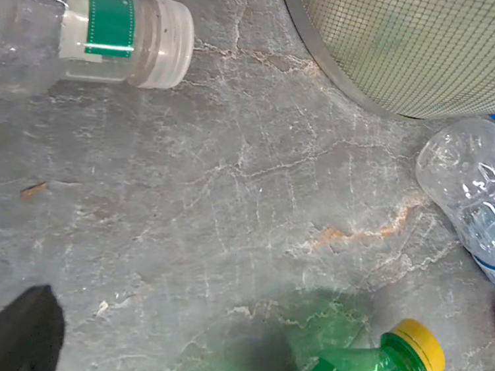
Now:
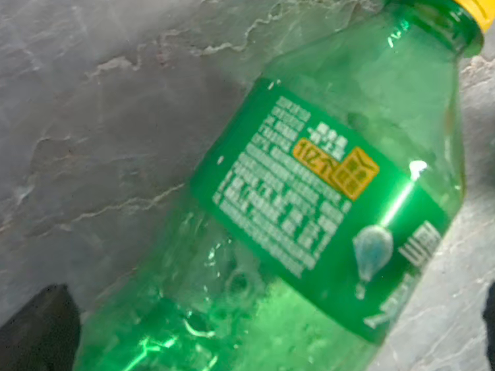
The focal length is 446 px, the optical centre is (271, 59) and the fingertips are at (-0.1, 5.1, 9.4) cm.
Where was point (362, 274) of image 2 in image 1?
out of view
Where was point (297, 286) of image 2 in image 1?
out of view
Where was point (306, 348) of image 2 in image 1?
out of view
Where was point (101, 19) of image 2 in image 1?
[246, 279]
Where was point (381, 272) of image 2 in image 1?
out of view
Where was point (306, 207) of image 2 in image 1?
out of view
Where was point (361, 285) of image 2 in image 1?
out of view
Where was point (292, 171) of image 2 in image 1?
out of view
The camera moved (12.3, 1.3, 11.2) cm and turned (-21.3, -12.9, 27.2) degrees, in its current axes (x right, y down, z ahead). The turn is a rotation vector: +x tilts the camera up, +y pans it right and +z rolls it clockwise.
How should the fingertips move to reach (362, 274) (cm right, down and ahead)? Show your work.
Match in image 1: out of view, so can't triangulate
Depth by eye ≈ 9.2 cm
Right of the camera ≈ 1.9 cm
Down from the camera ≈ 4.1 cm
From the fingertips = (right, down, depth) − fingertips = (1.9, 4.1, 9.2) − (-0.1, 5.1, 9.4) = (2.0, -1.0, -0.2) cm
Between the fingers? yes
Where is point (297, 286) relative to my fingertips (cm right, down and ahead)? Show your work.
Match in image 1: out of view, so can't triangulate
Depth by eye ≈ 8.8 cm
Right of the camera ≈ 0.5 cm
Down from the camera ≈ 4.2 cm
From the fingertips = (right, down, depth) − fingertips = (0.5, 4.2, 8.8) − (-0.1, 5.1, 9.4) = (0.6, -0.9, -0.6) cm
Between the fingers? maybe
